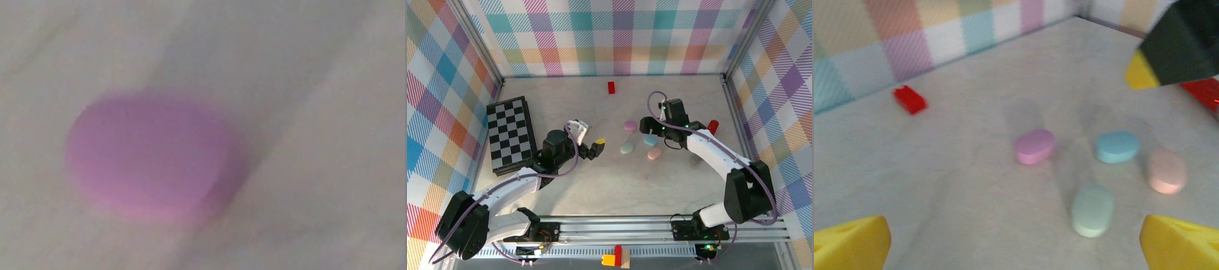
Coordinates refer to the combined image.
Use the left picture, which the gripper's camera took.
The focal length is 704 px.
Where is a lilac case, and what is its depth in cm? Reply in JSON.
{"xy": [150, 158], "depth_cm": 22.5}
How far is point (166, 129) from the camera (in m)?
0.23
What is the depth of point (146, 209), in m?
0.22
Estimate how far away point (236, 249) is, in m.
0.23
